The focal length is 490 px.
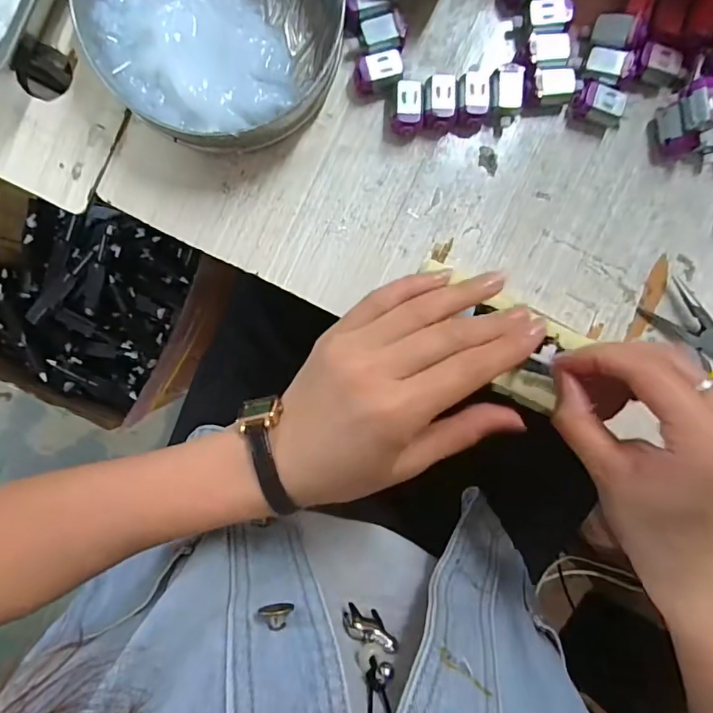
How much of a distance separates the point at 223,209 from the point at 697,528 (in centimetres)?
29.3

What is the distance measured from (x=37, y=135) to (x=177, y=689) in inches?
12.10

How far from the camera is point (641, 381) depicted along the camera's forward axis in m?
0.22

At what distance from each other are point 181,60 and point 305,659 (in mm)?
310

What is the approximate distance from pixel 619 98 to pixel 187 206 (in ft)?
0.87

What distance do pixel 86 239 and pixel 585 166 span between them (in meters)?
0.60

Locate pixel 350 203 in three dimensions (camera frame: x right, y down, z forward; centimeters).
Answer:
(-0.4, -9.4, 30.5)

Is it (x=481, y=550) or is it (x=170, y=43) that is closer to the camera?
(x=170, y=43)

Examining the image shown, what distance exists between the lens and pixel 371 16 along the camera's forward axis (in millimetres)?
286

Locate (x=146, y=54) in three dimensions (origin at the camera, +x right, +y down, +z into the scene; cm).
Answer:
(-11.8, -17.0, 27.9)

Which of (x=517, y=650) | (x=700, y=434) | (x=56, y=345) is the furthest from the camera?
(x=56, y=345)

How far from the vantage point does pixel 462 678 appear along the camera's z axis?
222 mm

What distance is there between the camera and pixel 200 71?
28.0 centimetres

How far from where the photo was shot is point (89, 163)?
301 millimetres

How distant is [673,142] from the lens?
0.972ft

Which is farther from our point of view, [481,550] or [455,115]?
[481,550]

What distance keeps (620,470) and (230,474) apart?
187 mm

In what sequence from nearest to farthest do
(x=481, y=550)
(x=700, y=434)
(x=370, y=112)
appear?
(x=700, y=434), (x=370, y=112), (x=481, y=550)

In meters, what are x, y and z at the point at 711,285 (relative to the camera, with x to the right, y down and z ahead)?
(0.227, -0.045, 0.317)

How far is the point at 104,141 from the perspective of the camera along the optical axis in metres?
0.30

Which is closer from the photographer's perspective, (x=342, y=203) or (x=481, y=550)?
(x=342, y=203)

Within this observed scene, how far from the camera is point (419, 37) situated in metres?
0.30

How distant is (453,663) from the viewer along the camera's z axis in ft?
0.74
